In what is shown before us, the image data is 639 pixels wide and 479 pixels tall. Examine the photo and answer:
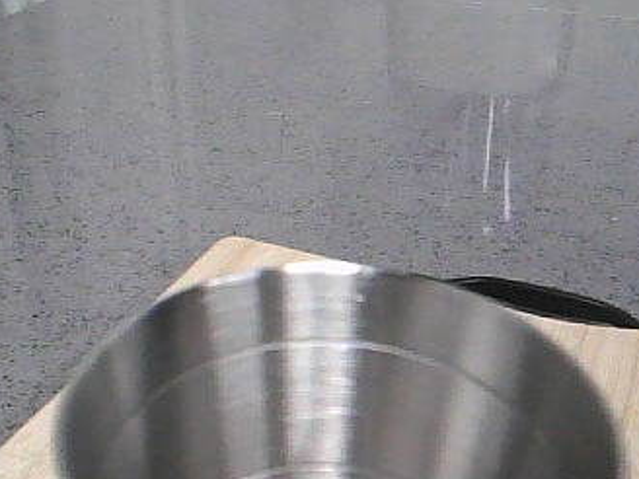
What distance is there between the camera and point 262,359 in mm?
102

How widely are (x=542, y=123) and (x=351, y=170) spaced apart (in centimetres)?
13.5

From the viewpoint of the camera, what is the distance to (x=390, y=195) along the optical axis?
1.626ft

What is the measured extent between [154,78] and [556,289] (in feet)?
1.08

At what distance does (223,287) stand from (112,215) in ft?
1.27

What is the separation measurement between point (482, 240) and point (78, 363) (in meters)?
0.20

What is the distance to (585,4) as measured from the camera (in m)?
0.79

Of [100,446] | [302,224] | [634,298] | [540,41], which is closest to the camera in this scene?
[100,446]

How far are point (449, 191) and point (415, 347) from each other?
0.41 meters

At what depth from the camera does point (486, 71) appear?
658 mm

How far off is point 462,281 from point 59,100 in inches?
12.25

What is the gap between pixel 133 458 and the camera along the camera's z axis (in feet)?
0.31

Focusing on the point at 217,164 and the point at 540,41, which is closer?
the point at 217,164

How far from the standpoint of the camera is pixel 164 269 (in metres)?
0.43

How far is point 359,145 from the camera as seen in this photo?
549mm

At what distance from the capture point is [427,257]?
1.453 ft

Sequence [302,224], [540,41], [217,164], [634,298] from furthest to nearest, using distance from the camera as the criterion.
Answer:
[540,41] → [217,164] → [302,224] → [634,298]

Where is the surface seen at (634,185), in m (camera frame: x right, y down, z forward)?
(0.166, -0.028, 0.507)

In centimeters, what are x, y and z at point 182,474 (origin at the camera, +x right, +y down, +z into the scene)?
(-1.4, 2.4, 10.0)

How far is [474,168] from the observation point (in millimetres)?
523

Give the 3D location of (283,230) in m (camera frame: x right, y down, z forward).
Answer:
(-0.017, -0.004, 0.463)

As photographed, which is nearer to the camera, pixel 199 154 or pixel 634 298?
pixel 634 298

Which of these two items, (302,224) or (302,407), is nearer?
(302,407)
